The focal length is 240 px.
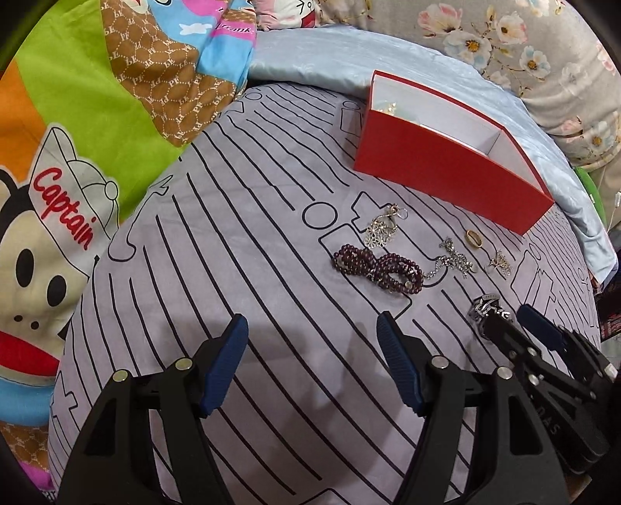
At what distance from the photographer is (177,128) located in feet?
0.919

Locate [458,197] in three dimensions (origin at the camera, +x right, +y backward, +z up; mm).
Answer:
(148, -201, 55)

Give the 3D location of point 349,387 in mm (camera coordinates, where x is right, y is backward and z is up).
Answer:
(23, -121, -78)

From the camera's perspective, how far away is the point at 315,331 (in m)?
0.136

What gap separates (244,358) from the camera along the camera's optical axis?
12.3 cm

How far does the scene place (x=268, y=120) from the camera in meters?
0.251

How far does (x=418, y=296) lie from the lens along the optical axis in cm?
15.5

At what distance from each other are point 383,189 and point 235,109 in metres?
0.214

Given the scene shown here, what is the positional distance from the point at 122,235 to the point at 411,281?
0.224 m

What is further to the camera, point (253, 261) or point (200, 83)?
point (200, 83)

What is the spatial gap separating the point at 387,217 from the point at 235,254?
0.400 ft

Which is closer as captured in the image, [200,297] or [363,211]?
[200,297]

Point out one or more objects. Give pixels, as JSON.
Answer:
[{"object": "bright cartoon monkey blanket", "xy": [77, 135]}, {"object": "bead bracelet", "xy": [378, 269]}]

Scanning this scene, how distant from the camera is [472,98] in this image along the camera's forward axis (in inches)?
15.63

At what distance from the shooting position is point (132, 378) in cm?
6.0

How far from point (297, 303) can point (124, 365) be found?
12.3 cm

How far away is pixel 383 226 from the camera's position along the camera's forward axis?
180 millimetres

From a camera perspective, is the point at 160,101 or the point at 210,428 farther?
the point at 160,101
